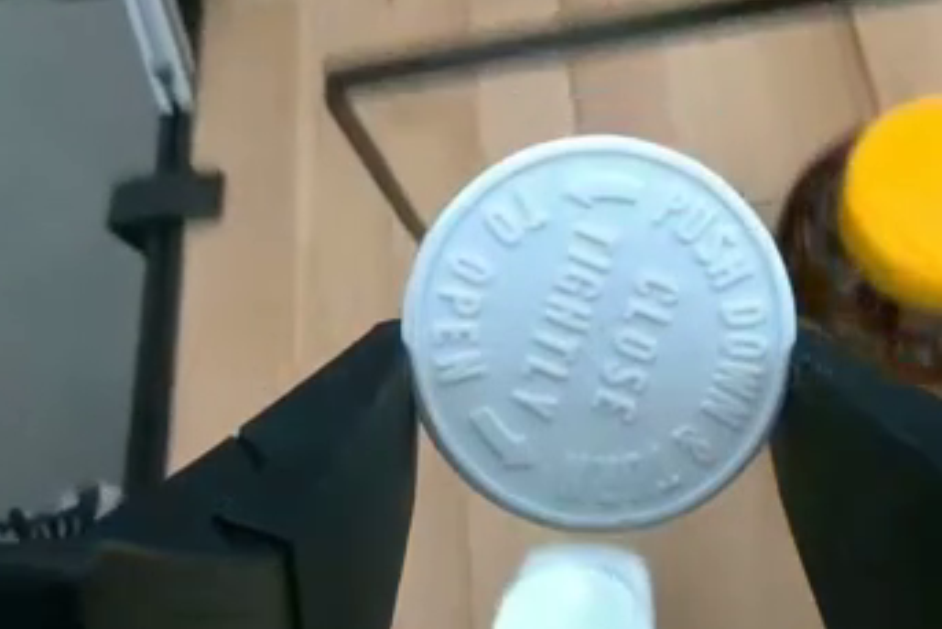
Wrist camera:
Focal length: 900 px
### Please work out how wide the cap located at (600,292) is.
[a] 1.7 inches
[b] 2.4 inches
a

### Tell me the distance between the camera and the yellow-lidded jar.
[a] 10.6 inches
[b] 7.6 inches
b

